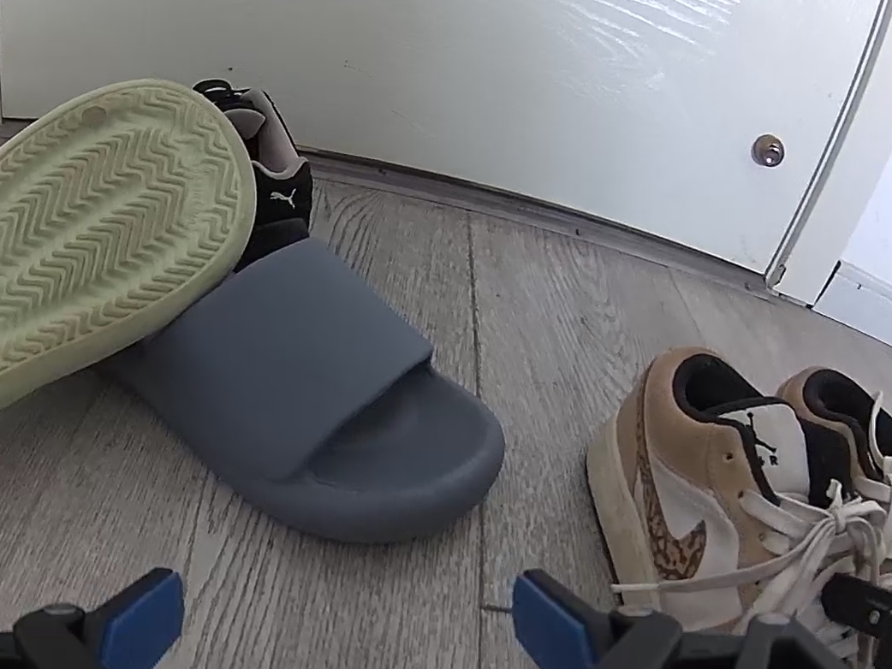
To approach the black sneaker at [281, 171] from the side away from the pale green slide at [115, 210], do I come in from the right or left, in the camera view? Right.
Someone facing the camera is told to glance toward the black sneaker. With 12 o'clock straight ahead, should they glance nearer 3 o'clock or 9 o'clock? 3 o'clock.
If the image centre were the origin and the x-axis pointed left, would the grey slide at [295, 384]'s x value be positive or negative? Positive.
Excluding the object nearer the right edge of the view, which one remains, the grey slide at [295, 384] or the pale green slide at [115, 210]? The pale green slide.
If a portrait-mode effect kept the foreground crisp and blurred the background, which of the pale green slide at [115, 210] or the black sneaker would end up sharper? The pale green slide.
